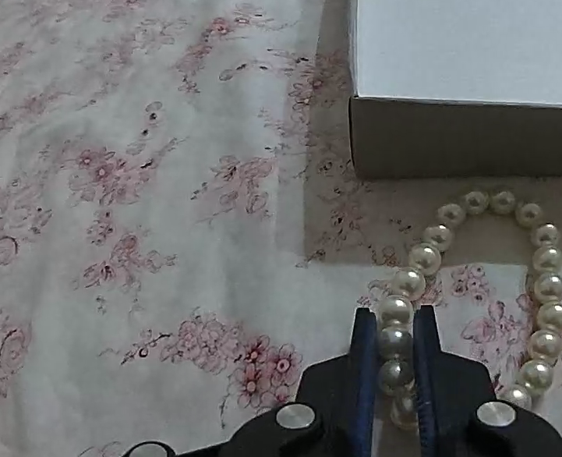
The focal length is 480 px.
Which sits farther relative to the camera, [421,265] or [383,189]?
[383,189]

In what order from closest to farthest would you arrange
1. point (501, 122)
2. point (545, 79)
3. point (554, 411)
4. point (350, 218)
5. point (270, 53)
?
point (554, 411)
point (501, 122)
point (350, 218)
point (545, 79)
point (270, 53)

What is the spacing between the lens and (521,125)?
0.128m

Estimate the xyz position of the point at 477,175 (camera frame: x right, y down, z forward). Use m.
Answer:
(0.066, -0.018, 0.152)

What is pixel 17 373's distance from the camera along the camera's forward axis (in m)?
0.139

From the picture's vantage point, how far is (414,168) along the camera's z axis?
0.497 ft

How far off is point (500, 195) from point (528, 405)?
69 mm

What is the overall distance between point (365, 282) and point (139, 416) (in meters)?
0.077

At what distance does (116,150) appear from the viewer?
0.189m

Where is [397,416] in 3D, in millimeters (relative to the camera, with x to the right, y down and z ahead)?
(27, 48, 113)

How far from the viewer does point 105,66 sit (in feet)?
0.752

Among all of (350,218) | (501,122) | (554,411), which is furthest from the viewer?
(350,218)

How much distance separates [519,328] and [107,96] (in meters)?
0.198

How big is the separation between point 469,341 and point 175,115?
0.469 ft

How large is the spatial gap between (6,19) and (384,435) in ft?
1.228

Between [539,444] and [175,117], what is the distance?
17.6 centimetres

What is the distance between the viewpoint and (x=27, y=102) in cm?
22.5

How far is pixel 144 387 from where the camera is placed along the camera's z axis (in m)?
0.130

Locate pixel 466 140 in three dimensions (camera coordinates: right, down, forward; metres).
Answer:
(0.056, -0.027, 0.137)

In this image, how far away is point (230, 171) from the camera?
0.172 metres

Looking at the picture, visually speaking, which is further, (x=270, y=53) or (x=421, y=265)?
(x=270, y=53)

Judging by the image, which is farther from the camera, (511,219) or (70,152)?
(70,152)

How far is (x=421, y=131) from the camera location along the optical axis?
0.450ft
